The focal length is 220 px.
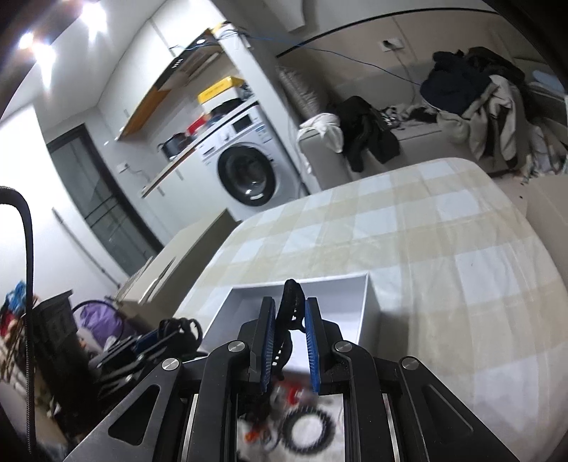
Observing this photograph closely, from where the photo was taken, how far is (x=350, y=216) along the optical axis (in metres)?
0.41

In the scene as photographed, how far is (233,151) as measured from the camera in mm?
1330

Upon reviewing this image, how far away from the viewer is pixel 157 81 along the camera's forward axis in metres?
1.25

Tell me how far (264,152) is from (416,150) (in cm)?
87.2

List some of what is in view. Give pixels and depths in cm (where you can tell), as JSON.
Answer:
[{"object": "black spiral hair tie", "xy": [309, 432]}, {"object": "box", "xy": [366, 313], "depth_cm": 16.8}, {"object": "checked tablecloth", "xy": [444, 284], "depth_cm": 19.9}, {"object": "black beaded bracelet", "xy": [289, 313]}]

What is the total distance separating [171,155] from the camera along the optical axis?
1.65 meters

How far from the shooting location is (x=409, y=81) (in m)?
0.92

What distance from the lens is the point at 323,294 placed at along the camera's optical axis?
0.23 metres

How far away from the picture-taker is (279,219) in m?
0.56

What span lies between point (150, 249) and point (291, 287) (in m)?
2.57

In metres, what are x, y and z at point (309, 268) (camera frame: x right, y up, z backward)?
(0.031, -0.035, -0.347)

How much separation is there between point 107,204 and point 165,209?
70.9 cm

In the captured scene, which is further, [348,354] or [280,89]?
[280,89]

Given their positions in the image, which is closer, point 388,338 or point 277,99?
point 388,338

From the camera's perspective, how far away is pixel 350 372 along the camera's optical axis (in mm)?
60

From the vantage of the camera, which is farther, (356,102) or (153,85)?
(153,85)

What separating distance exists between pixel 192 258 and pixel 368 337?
56.2 cm

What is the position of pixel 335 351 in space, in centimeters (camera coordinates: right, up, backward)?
(1.6, -3.8, -7.2)
